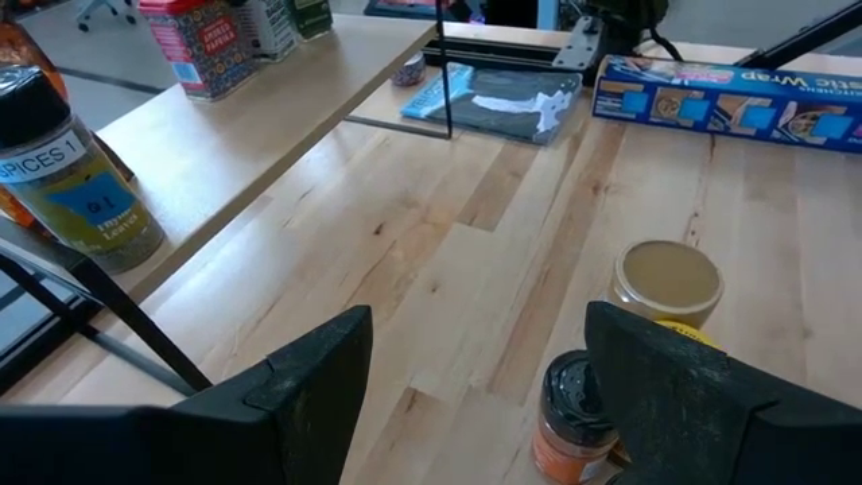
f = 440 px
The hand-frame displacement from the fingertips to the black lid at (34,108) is 187 millimetres to the left, 47 millimetres up and 103 millimetres forward.
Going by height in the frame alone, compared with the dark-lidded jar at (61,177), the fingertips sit lower.
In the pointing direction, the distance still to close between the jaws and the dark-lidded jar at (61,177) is 106 millimetres.
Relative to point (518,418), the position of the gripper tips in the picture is higher.
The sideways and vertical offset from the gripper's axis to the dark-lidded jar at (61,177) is 187 millimetres to the left and 16 millimetres up.
